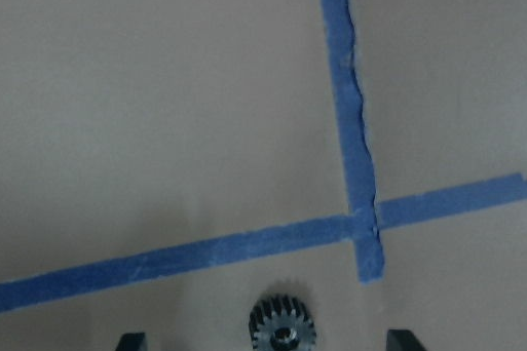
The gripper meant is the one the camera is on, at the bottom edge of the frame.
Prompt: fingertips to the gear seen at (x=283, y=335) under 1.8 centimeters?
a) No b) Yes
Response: b

